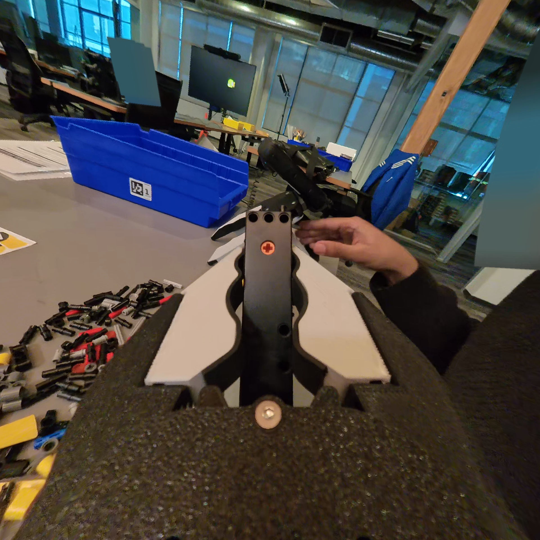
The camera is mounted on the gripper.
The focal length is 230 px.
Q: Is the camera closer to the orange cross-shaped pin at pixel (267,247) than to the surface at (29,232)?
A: yep
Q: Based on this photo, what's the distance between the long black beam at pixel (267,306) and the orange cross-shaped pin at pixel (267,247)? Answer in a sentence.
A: The estimated distance from the orange cross-shaped pin at pixel (267,247) to the long black beam at pixel (267,306) is 2.9 centimetres.
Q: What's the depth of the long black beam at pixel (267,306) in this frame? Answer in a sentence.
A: In this image, the depth of the long black beam at pixel (267,306) is roughly 10.7 centimetres.
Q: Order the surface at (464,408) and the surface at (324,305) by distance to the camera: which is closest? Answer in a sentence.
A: Of the surface at (464,408) and the surface at (324,305), the camera is closer to the surface at (324,305).
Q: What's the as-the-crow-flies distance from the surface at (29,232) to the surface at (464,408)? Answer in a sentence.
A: A string stretched from the surface at (29,232) to the surface at (464,408) would measure 49.9 centimetres.
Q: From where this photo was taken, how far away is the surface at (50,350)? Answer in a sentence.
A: The camera is separated from the surface at (50,350) by 17.6 centimetres.
